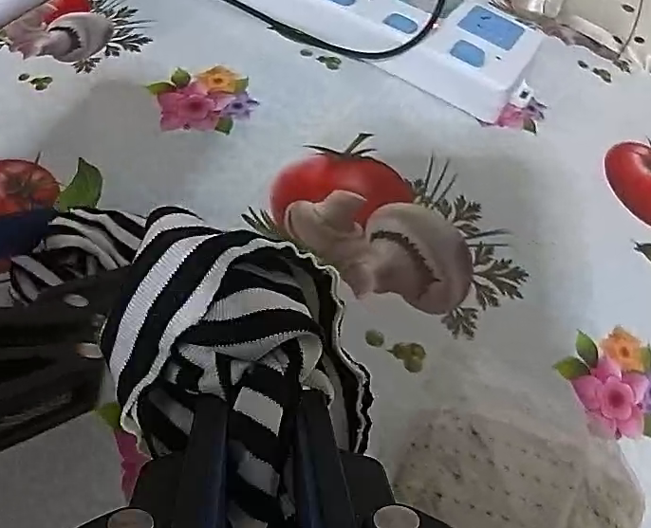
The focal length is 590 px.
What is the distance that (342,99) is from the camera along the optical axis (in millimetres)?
304

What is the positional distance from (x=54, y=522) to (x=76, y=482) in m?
0.018

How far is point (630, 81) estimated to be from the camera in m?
0.348

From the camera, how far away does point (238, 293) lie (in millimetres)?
109

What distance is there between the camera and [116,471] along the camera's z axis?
191mm

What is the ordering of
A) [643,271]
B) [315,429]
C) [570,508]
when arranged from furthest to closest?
[643,271], [570,508], [315,429]

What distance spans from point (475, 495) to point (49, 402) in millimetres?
113

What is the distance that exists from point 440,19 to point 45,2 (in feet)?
0.862

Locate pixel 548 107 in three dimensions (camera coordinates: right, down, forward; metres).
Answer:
(0.135, -0.092, 0.321)

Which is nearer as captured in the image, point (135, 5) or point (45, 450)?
point (45, 450)

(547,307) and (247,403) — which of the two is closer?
(247,403)

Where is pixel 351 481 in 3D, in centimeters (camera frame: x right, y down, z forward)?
(0.5, 3.4, 8.7)

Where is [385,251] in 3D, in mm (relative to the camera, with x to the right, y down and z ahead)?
(26, -5, 253)

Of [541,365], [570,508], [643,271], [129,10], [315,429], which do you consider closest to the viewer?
[315,429]

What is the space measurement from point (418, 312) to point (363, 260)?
1.29 inches

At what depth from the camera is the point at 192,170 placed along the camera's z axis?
267 millimetres

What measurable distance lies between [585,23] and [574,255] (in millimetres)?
200

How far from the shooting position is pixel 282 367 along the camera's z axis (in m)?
0.109

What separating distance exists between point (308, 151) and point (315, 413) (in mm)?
196

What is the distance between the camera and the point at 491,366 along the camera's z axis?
229 mm

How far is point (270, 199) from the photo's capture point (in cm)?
26.2

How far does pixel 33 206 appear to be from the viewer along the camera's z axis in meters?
0.248

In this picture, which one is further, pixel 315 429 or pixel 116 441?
pixel 116 441
